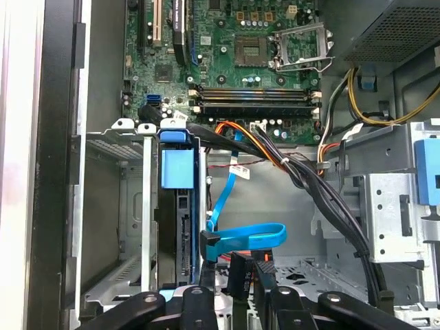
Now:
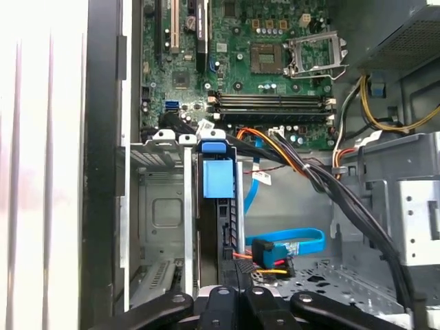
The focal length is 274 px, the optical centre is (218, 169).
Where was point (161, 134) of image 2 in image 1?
[120, 123]
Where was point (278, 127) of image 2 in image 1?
[260, 121]
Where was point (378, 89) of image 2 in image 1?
[369, 82]
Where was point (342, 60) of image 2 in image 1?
[328, 52]
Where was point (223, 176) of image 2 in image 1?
[182, 166]
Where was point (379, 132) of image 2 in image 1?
[361, 125]
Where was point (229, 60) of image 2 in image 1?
[213, 53]
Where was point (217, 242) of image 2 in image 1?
[176, 234]
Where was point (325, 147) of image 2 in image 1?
[311, 142]
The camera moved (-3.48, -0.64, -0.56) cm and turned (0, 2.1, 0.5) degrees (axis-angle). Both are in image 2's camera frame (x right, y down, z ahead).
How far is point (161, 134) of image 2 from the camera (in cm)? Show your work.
Match in image 1: (120, 123)
Lens distortion: small
Corrected for the turn = (120, 123) rotated by (0, -2.1, -0.5) degrees = (108, 123)
Parallax in x = 108 − 161 = -53 px
Pixels from centre = 108 − 218 = -110 px
Depth = (focal length × move right − pixels from centre × move ahead) / parallax = (274 × (-3.48) − (-110) × (-0.56)) / (-53) = (-953.52 − 61.6) / (-53) = -1015.12 / (-53) = 19.2 cm
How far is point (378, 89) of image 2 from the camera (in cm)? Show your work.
Match in image 1: (369, 82)
Lens distortion: small
Corrected for the turn = (369, 82) rotated by (0, -2.1, -0.5) degrees = (355, 82)
Parallax in x = 355 − 378 = -23 px
Pixels from centre = 355 − 218 = 137 px
Depth = (focal length × move right − pixels from centre × move ahead) / parallax = (274 × (-3.48) − 137 × (-0.56)) / (-23) = (-953.52 − (-76.72)) / (-23) = -876.8 / (-23) = 38.1 cm
